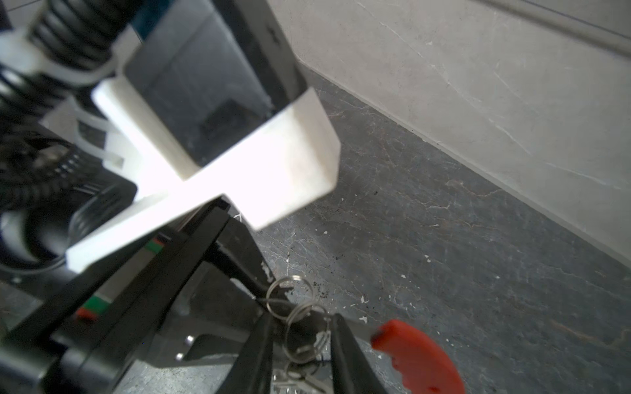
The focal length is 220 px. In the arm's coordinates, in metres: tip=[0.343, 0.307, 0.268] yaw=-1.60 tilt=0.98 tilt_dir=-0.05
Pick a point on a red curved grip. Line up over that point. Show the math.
Red curved grip: at (421, 361)
Spot straight below the gripper: (304, 324)
Offset right in the picture ≈ 0.055 m
Offset up in the picture ≈ -0.013 m
Picture right, in the arm's axes = (cos(yaw), sin(yaw)) = (cos(-1.60), sin(-1.60)) = (-0.029, -1.000)
Picture up, in the arm's axes = (-sin(yaw), cos(yaw)) = (1.000, -0.029)
Move = offset right × picture right + offset up × picture up = 0.055 × (-0.029, -1.000) + (-0.013) × (1.000, -0.029) = (-0.015, -0.055) m
Goal = tip + move = (0.343, 0.307) + (-0.015, -0.055) = (0.328, 0.252) m
Length of the move = √((-0.015)² + (-0.055)²) = 0.057 m
Lined up before moving (within 0.02 m)? 0.057 ≥ 0.02, so no
